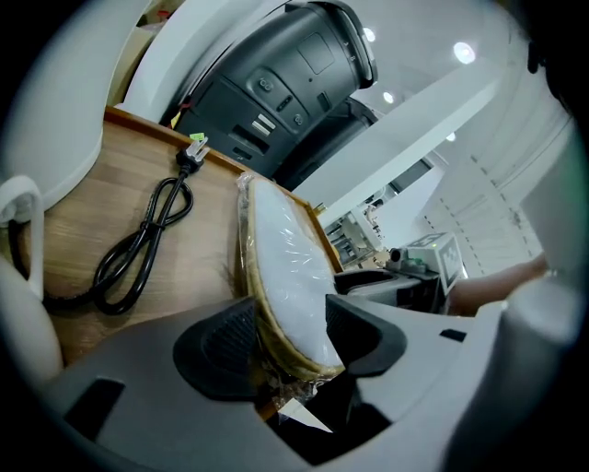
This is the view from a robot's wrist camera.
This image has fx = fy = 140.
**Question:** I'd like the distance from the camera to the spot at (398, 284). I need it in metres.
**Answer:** About 0.126 m.

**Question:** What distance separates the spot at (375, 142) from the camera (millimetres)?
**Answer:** About 563 mm.

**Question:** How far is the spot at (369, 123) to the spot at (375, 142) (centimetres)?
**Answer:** About 39.4 cm.

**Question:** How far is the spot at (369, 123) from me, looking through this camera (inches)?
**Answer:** About 29.6 in.

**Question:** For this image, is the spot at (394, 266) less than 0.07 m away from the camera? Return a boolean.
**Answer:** False

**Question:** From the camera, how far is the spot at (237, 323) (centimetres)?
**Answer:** About 6.7 cm.

